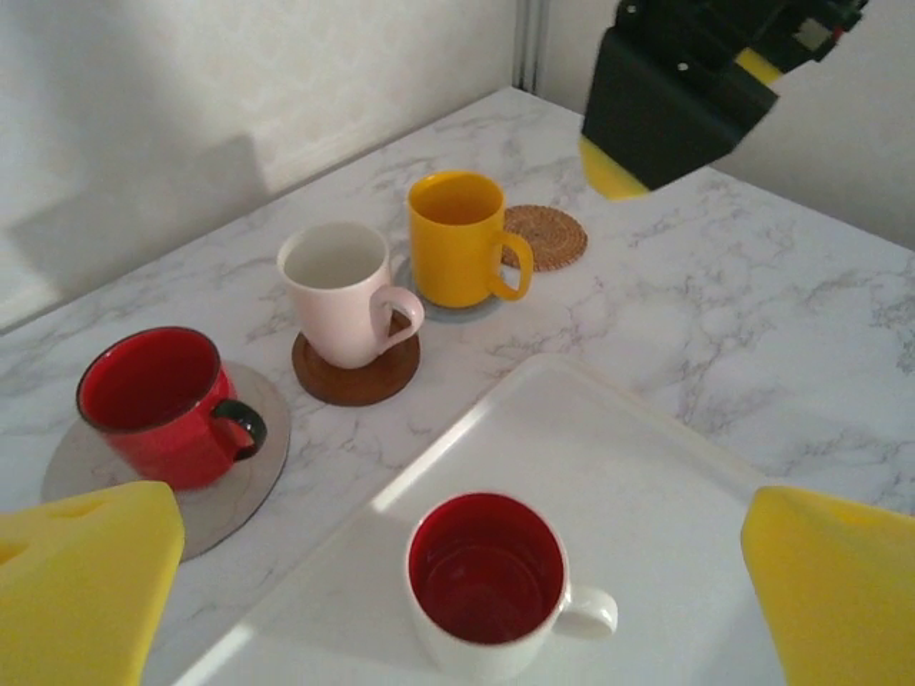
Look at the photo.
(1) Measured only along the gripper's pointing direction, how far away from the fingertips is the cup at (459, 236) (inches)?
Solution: 14.0 inches
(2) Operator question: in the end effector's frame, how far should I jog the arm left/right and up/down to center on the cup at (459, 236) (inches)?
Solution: 0.2 inches to the left, 2.9 inches down
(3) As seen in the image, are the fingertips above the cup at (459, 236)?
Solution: no
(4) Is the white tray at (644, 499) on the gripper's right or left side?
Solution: right
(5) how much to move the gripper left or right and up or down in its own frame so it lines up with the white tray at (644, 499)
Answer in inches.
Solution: 5.0 inches to the right, 8.6 inches down
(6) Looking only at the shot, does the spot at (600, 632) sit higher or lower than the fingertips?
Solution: lower
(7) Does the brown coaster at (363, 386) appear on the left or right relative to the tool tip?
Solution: left
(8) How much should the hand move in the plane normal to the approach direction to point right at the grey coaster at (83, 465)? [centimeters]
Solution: 28.4 centimeters to the left, 21.3 centimeters down
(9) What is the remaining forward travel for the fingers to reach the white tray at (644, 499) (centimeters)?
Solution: 22.1 centimeters
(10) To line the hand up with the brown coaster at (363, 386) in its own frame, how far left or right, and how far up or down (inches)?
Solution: 3.2 inches to the left, 7.3 inches down
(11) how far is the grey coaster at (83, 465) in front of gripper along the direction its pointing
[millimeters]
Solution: 242 millimeters
